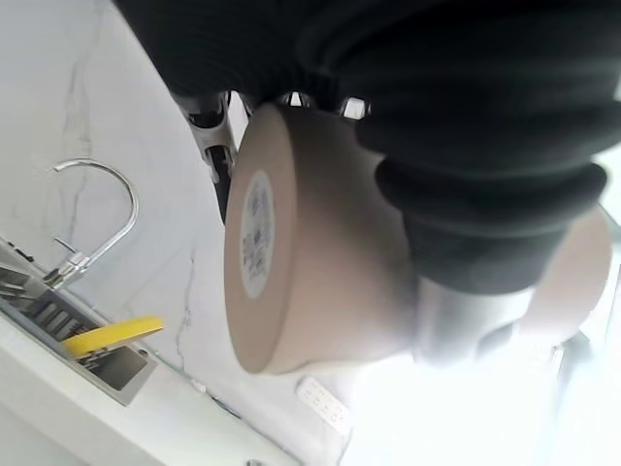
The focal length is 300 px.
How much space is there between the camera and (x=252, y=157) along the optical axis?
0.10 m

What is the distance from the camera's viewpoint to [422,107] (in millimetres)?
53

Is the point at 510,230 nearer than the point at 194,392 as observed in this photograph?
Yes

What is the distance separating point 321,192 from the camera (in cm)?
7.5

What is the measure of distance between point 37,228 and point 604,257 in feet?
3.54

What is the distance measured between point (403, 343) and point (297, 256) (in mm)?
39

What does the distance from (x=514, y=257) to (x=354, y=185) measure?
0.04 metres

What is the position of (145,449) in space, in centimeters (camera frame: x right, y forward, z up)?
(-18.9, 33.2, -21.8)

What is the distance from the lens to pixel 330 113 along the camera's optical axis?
0.09 metres

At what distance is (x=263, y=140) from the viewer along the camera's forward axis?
9.0 centimetres

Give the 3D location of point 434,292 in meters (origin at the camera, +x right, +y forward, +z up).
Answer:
(0.028, 0.073, -0.010)

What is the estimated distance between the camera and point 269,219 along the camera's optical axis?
0.09 meters

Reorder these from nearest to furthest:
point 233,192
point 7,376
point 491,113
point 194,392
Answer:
point 491,113 < point 233,192 < point 7,376 < point 194,392

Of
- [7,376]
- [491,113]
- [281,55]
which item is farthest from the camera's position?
[7,376]

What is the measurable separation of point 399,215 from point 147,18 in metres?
0.07

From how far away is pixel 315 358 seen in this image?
83 millimetres

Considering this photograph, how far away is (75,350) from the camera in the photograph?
40.0 centimetres

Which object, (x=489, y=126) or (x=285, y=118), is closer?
(x=489, y=126)

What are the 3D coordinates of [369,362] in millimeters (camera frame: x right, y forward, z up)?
(15, 88, -32)

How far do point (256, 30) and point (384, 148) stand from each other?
36 mm

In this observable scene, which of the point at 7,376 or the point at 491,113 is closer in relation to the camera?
the point at 491,113

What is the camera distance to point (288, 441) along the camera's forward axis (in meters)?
0.91

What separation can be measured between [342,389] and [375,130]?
106.6 cm
